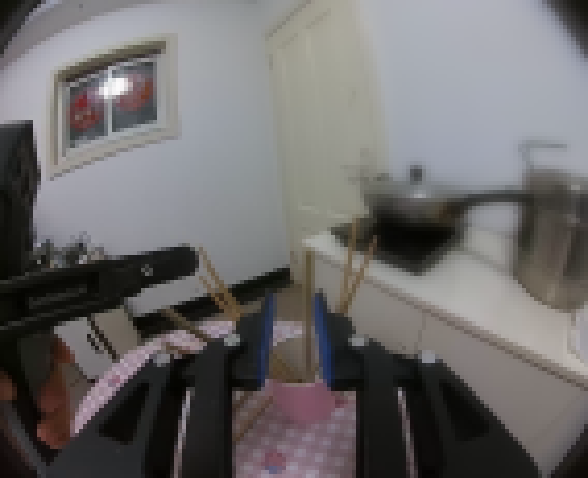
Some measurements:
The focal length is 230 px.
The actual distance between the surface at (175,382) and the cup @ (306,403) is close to 19.9 centimetres.
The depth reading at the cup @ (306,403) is 20.3 centimetres.
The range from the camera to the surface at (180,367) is 6.7 centimetres.
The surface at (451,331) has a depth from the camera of 29.7 centimetres.
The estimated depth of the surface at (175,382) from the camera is 6.0 centimetres.
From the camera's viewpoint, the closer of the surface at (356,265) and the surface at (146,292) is the surface at (356,265).
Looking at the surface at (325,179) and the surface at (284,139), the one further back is the surface at (284,139).
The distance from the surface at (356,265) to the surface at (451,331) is 25.6 centimetres.
